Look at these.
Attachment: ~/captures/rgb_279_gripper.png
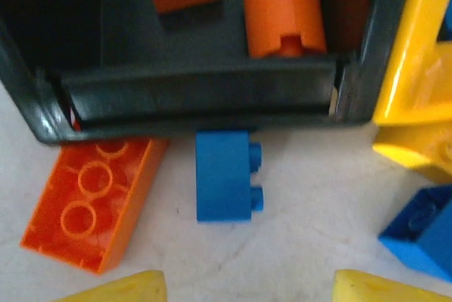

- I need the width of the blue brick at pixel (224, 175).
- A grasp on the blue brick at pixel (224, 175) requires a jaw opening of about 1.9 cm.
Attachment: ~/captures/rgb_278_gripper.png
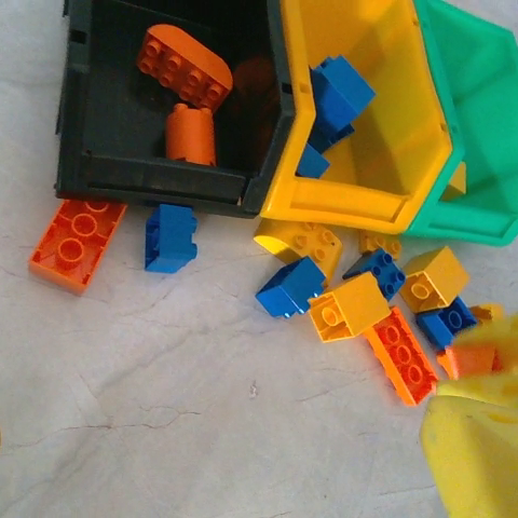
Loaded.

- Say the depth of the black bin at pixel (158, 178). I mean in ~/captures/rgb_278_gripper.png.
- Seen from the camera, the black bin at pixel (158, 178) lies at a depth of 23.4 cm.
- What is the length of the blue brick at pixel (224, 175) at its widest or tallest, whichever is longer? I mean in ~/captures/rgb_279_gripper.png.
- The object referred to as the blue brick at pixel (224, 175) is roughly 3.2 cm long.
